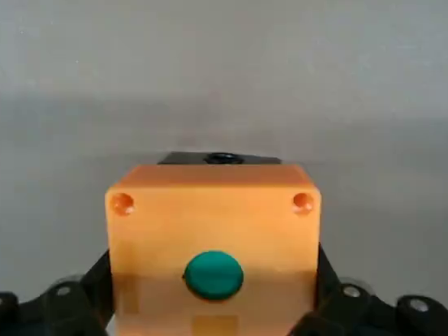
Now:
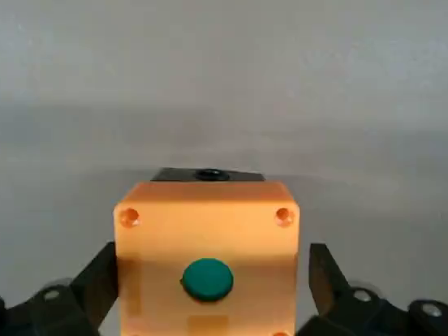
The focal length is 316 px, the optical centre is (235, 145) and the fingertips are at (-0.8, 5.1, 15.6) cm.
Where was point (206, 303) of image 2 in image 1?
[213, 301]
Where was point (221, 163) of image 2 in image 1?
[233, 147]
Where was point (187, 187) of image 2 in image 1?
[191, 169]
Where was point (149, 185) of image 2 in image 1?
[148, 168]
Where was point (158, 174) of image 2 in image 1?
[164, 158]
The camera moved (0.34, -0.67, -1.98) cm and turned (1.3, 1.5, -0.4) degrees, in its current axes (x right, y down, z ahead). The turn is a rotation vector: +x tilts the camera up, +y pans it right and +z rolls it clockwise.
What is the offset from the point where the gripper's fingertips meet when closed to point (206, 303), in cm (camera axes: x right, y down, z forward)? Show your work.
Same point in image 1: (213, 301)
Lens distortion: small
With the camera's turn undone = (213, 301) rotated by (-1.3, -1.5, 0.4) degrees = (203, 310)
Disparity in y = 310 − 303 = 7 px, too small to triangulate
Depth ≈ 12.4 cm
Right of the camera = (x − centre x) × depth / focal length = (206 − 235) × 12.4 / 316 = -1.1 cm
Down from the camera = (y − centre y) × depth / focal length = (303 − 145) × 12.4 / 316 = 6.2 cm
Offset = (right, down, depth) − fingertips = (-1.1, 6.2, 12.4) − (-0.8, 5.1, 15.6) = (-0.3, 1.1, -3.2) cm
Between the fingers? maybe
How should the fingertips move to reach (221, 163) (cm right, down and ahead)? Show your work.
Same point in image 1: (233, 147)
Lens distortion: small
With the camera's turn undone = (233, 147) rotated by (-1.3, -1.5, 0.4) degrees = (225, 154)
Disparity in y = 154 − 163 = -9 px, too small to triangulate
Depth ≈ 20.9 cm
Right of the camera = (x − centre x) × depth / focal length = (221 − 235) × 20.9 / 316 = -0.9 cm
Down from the camera = (y − centre y) × depth / focal length = (163 − 145) × 20.9 / 316 = 1.2 cm
Offset = (right, down, depth) − fingertips = (-0.9, 1.2, 20.9) − (-0.8, 5.1, 15.6) = (-0.1, -3.9, 5.3) cm
Between the fingers? no
